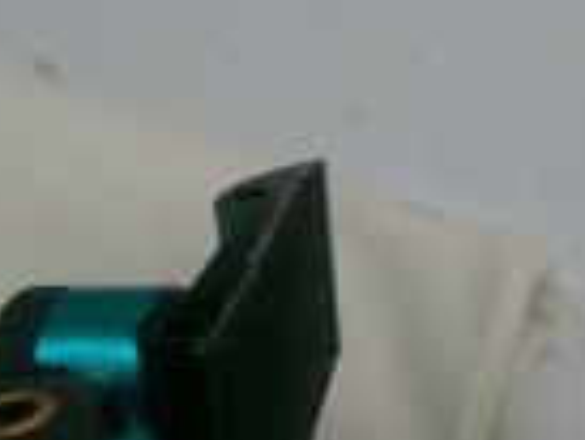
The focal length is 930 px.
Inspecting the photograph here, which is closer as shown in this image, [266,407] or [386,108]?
[266,407]

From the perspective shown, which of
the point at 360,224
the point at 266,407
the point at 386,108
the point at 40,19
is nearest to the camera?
the point at 266,407

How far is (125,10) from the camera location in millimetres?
234

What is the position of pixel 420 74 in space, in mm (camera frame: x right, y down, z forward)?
(28, -32, 203)

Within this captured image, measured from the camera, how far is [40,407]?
0.243ft

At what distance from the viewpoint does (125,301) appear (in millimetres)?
86

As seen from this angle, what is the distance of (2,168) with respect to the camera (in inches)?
8.07

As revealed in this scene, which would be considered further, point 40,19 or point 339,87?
point 40,19

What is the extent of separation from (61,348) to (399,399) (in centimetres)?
8.1

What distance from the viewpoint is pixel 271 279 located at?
88 mm

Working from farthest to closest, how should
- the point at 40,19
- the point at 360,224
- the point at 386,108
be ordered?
the point at 40,19 > the point at 386,108 > the point at 360,224

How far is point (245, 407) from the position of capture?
8.0cm

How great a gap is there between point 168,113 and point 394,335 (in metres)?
0.077

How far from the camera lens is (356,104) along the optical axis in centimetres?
20.0

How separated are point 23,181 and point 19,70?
0.036m

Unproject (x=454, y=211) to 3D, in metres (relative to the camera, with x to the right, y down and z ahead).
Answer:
(0.031, -0.002, 0.176)

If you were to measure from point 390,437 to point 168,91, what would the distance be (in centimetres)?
9.8

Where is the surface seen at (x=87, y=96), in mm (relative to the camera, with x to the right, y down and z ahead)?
(-43, -27, 216)

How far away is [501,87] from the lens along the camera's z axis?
19.6 centimetres

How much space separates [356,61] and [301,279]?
0.120 metres

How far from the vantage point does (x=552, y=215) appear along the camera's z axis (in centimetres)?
17.1

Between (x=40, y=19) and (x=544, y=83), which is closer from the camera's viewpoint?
(x=544, y=83)

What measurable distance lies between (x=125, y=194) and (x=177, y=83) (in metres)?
0.033
